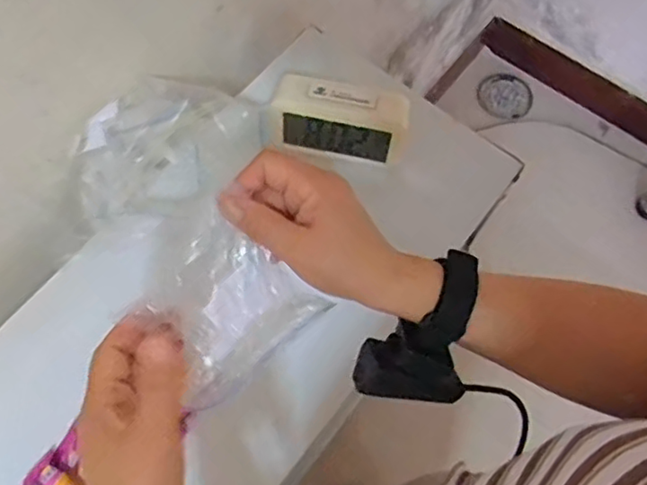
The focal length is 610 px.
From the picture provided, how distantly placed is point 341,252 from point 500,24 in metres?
1.422

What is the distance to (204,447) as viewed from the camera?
1.853 ft

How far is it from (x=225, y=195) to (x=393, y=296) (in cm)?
11.8

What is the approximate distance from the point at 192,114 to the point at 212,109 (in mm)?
26

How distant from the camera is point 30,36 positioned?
1.535 feet

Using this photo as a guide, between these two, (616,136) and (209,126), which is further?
(616,136)

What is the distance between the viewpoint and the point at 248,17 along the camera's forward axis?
2.275 ft

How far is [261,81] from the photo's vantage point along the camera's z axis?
0.663m

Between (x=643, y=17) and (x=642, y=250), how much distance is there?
54.5 cm

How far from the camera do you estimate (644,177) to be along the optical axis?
4.945 feet

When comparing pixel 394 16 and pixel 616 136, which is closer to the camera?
pixel 394 16

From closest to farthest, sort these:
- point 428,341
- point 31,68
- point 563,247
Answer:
point 428,341 < point 31,68 < point 563,247

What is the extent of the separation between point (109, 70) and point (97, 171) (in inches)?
3.75

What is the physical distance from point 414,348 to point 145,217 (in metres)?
0.323

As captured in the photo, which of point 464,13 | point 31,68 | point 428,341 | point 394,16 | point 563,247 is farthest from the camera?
point 563,247

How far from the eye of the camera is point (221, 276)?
1.227ft

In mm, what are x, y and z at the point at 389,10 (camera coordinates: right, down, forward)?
(115, -406, 1064)

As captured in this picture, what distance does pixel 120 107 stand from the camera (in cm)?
57.7

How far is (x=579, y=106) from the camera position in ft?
5.198

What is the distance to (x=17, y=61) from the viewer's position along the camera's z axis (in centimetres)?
47.2

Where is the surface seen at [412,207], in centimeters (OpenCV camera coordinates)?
(9.7, -3.8, 67.0)

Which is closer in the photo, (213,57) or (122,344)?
(122,344)

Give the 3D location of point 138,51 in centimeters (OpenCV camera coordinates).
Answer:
(-17.7, -18.3, 58.2)
